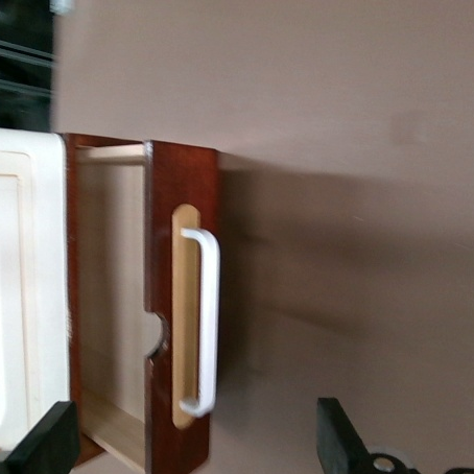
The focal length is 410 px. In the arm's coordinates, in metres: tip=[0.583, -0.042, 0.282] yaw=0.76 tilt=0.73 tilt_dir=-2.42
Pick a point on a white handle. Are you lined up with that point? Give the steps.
White handle: pixel (204, 322)
Where the gripper would land if lowered straight down: (409, 279)
Error right in the image: about -0.127 m
Error up in the image: about -0.032 m
Image right, in the arm's axes = (cos(yaw), sin(yaw)) = (cos(0.76), sin(0.76)) = (0.725, 0.689)
Image up, in the arm's axes = (-sin(yaw), cos(yaw)) = (-0.689, 0.725)
Move = error right * image right + error up * image up = -0.127 * (0.725, 0.689) + (-0.032) * (-0.689, 0.725) = (-0.070, -0.111) m
Goal = tip + move = (0.583, -0.042) + (-0.070, -0.111) = (0.513, -0.153) m
Length of the move = sqrt((-0.070)^2 + (-0.111)^2) = 0.131 m
Lined up (within 0.02 m)? 0.131 >= 0.02, so no
